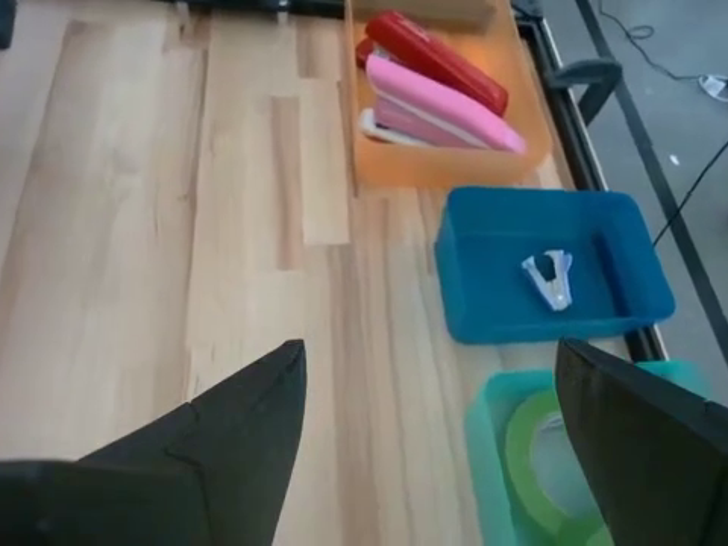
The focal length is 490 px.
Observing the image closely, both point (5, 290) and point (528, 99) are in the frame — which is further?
point (528, 99)

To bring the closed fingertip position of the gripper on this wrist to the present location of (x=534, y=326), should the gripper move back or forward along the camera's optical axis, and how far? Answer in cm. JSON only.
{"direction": "forward", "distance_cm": 27.5}

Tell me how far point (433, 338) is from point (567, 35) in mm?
2153

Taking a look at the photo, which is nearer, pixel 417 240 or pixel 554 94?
pixel 417 240

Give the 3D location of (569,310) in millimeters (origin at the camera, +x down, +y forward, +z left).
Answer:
(35, 447, -192)

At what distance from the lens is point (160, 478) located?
0.050 m

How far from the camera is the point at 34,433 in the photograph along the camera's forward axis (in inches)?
13.57

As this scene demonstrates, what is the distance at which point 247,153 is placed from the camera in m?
0.479

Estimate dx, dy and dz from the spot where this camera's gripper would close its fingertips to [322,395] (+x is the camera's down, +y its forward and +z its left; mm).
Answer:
(76, 277, 48)

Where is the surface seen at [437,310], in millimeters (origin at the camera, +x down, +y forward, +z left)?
(33, 433, -66)

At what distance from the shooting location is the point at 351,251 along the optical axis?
1.467 ft

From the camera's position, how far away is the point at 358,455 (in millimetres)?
368

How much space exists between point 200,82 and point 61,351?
11.55 inches

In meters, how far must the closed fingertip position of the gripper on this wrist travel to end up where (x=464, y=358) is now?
0.321

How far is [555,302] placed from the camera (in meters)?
0.439

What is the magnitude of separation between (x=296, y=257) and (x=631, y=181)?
5.480 feet

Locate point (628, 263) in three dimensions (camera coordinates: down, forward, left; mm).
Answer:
(-9, 443, -247)

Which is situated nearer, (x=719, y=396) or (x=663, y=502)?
(x=663, y=502)

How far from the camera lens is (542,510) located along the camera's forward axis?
32.9 cm

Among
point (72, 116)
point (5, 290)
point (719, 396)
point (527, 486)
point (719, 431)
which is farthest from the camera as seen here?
point (719, 396)

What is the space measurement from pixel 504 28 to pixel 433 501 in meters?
0.497

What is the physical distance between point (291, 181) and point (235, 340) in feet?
0.537

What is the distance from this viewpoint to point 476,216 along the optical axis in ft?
1.461

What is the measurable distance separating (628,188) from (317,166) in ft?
5.174

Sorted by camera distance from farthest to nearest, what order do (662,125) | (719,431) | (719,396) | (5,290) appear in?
(662,125)
(719,396)
(5,290)
(719,431)

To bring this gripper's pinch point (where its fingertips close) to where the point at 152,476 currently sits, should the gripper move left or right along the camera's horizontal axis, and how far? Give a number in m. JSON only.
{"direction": "left", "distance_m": 0.037}

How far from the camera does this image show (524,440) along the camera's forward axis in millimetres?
358
